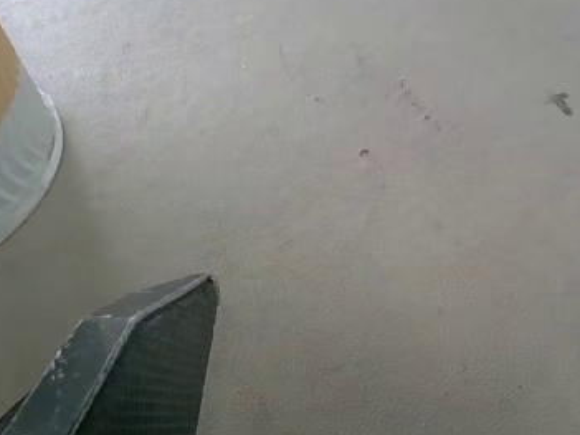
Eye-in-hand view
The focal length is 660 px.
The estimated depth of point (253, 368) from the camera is 4.5 inches.
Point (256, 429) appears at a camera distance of 4.2 inches.
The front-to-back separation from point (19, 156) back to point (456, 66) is 1.1 inches.
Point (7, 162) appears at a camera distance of 5.4 inches.
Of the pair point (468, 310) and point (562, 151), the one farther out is point (562, 151).
